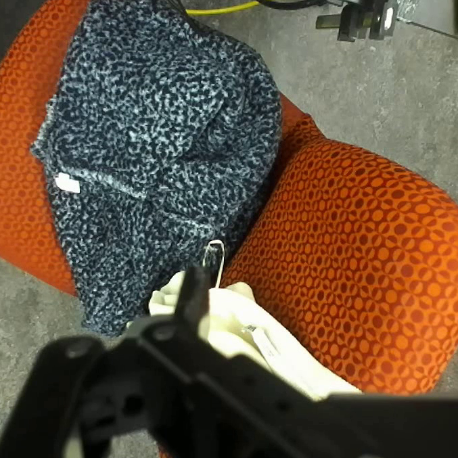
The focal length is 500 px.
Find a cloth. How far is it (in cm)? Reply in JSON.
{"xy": [157, 143], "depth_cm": 68.9}
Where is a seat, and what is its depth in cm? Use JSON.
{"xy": [355, 260], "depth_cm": 53.2}
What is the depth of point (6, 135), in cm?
80.0
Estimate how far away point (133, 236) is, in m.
0.744
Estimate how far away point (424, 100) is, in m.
1.396
